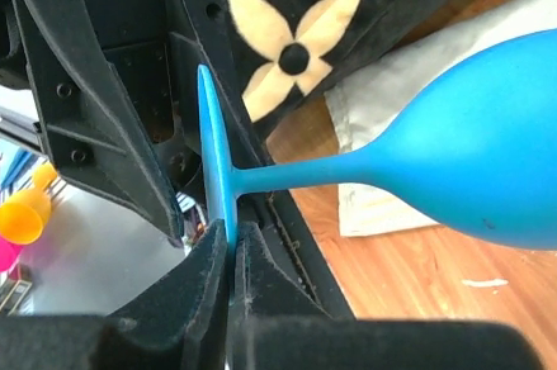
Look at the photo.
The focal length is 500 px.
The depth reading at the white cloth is 50 centimetres.
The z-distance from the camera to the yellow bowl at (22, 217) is 86 centimetres.
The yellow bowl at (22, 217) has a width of 10 centimetres.
